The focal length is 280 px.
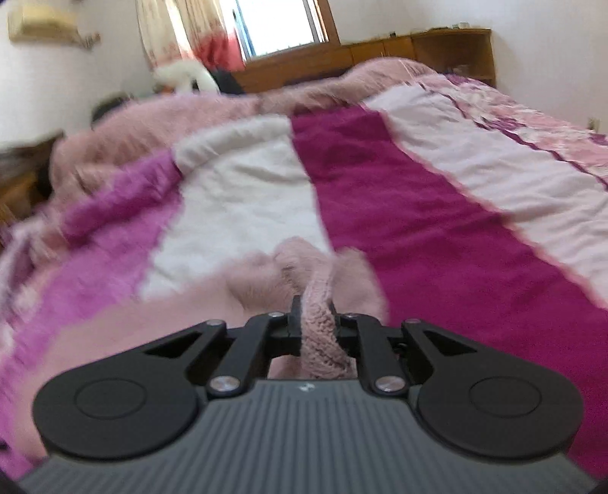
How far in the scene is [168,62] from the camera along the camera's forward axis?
194.3 centimetres

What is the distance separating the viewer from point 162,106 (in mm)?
970

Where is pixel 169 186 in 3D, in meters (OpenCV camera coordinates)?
(-0.325, -0.112, 0.595)

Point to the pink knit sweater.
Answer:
(319,342)

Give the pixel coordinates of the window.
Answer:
(281, 27)

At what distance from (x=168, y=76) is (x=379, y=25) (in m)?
1.999

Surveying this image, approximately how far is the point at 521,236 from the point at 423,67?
0.973m

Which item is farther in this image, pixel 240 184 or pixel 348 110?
pixel 348 110

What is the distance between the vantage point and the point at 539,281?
7.29 inches

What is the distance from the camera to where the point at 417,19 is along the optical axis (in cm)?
190.6

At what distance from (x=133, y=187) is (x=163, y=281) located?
0.356m

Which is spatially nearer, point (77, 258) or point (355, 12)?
point (77, 258)

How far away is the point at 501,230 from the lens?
246 mm

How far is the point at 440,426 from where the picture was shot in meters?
0.039

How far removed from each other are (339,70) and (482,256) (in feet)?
7.237

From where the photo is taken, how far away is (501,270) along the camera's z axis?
21.1 centimetres

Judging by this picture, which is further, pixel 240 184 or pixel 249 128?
pixel 249 128

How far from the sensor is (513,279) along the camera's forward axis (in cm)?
19.8

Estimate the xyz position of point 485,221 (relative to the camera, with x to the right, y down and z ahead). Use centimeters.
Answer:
(18.7, -1.3, 25.6)
